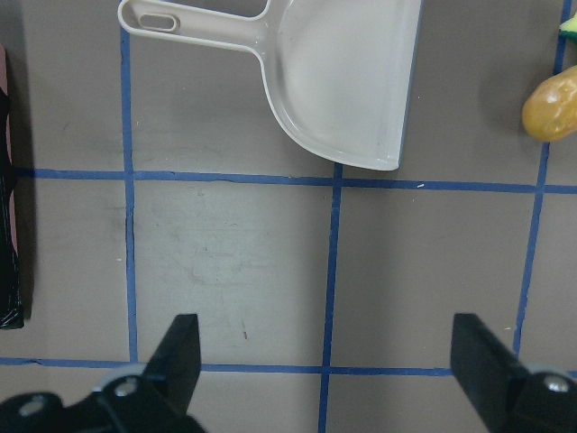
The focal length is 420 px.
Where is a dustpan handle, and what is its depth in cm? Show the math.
Pixel: (153, 18)
Edges: (119, 20), (265, 32)
Size in pixels = sqrt((265 - 119)^2 + (32 - 20)^2) = 146 px
Real size ≈ 13.5 cm
Depth = focal length * real size / size in pixels = 420 * 13.5 / 146 = 38.8 cm
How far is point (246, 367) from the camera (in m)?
0.523
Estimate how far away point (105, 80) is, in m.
0.457
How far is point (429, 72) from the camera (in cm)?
46.7
